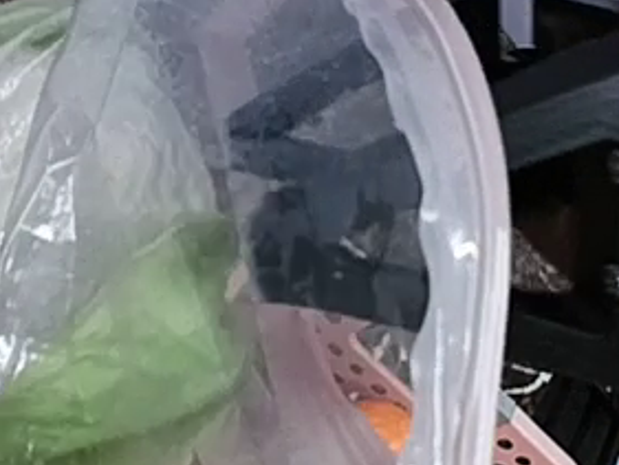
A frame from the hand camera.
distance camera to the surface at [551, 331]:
5.1 inches.
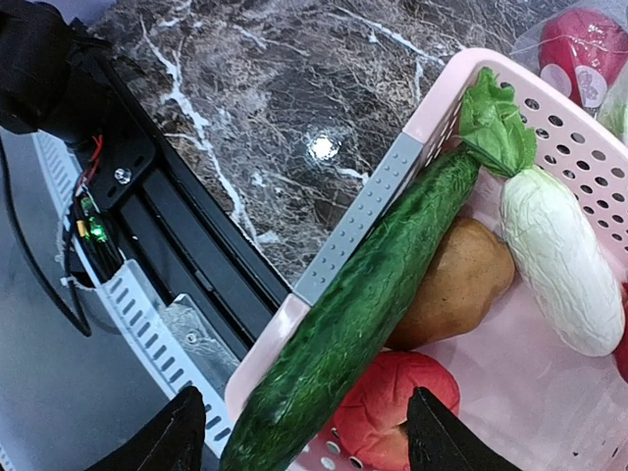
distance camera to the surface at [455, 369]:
7.2 inches.
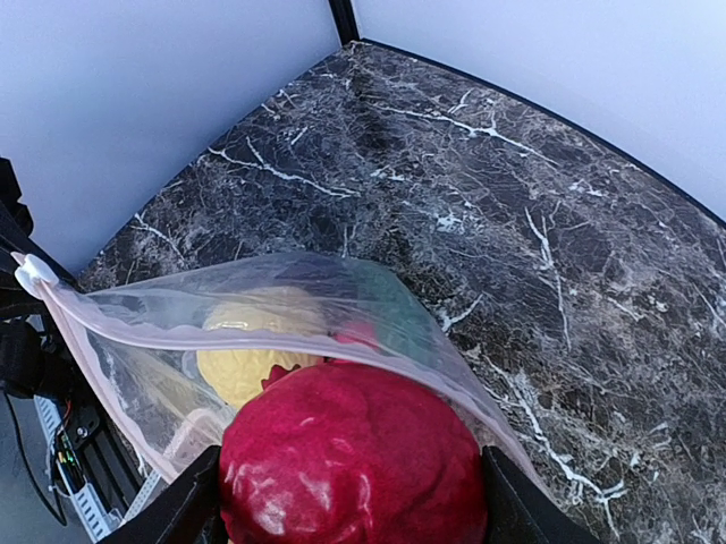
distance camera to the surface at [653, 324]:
12.6 inches.
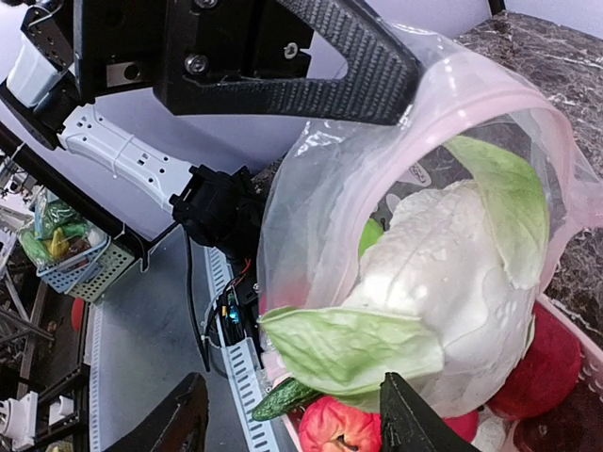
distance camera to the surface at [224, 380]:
14.8 inches.
